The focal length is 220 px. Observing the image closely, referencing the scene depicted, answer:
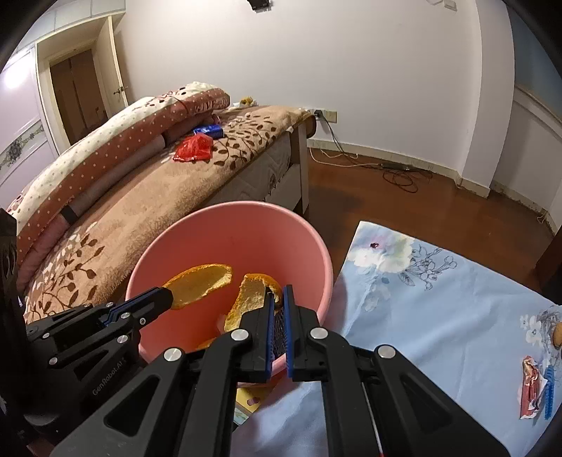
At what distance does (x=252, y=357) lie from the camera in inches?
2.59

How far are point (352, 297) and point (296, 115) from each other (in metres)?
0.713

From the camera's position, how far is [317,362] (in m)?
0.064

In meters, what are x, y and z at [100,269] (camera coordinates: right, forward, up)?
(-0.282, 0.253, -0.048)

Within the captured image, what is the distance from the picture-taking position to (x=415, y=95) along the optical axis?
38.51 inches

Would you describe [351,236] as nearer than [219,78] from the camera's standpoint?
Yes

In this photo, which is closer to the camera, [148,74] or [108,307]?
[108,307]

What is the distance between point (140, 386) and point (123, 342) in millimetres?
57

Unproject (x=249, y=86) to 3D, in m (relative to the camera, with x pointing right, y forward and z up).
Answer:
(-0.246, 1.432, 1.235)

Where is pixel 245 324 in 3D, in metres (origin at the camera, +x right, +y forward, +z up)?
(-0.014, 0.084, -0.035)

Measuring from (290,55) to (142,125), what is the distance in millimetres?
1315

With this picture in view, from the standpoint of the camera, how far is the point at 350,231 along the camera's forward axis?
0.973 metres

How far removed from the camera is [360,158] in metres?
1.430

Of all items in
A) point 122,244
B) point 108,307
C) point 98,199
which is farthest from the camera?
point 98,199

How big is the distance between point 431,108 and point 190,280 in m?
1.627

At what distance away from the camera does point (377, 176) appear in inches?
49.46

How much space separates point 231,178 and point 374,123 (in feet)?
4.297

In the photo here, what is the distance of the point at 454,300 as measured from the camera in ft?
0.588

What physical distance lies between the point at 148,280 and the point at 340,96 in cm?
156.9

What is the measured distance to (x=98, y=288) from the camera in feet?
0.765

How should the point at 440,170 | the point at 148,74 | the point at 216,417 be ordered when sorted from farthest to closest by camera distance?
1. the point at 148,74
2. the point at 440,170
3. the point at 216,417

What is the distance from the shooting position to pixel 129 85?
5.662 ft

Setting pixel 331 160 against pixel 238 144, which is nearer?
pixel 238 144
